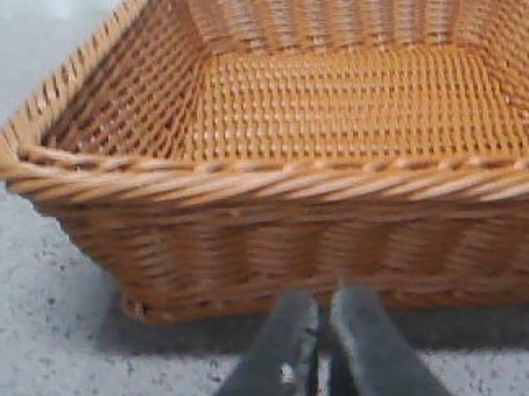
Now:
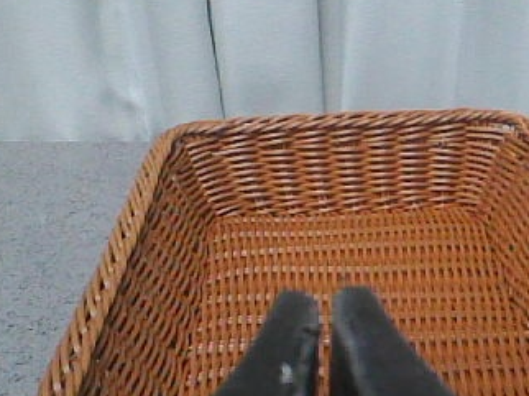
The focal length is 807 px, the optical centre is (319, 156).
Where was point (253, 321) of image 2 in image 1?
[249, 118]
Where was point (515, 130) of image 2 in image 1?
out of view
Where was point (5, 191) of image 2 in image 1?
[0, 51]
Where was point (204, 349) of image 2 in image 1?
[199, 136]
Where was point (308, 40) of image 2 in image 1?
out of view
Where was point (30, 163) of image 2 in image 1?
[25, 33]
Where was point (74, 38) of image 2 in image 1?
out of view
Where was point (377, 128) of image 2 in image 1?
out of view
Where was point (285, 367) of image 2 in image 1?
on the gripper
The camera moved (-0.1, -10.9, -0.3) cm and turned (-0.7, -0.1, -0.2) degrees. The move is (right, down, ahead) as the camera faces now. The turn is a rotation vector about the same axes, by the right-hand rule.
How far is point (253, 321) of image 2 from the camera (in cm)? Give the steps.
In image 1: (249, 118)
Lens distortion: small
Corrected for the turn = (249, 118) rotated by (0.7, 0.1, 0.2) degrees = (251, 108)
Shift in y = 108 - 321 = -213 px
Pixels from centre = 108 - 156 = -48 px
Depth = (focal length × move down - pixels from centre × move ahead) / shift = (807 × (-10.9) - (-48) × (-0.3)) / (-213) = (-8796.3 - 14.4) / (-213) = -8810.7 / (-213) = 41.4 cm
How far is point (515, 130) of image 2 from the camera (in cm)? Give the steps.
In image 1: out of view, so can't triangulate
Depth by eye ≈ 50.5 cm
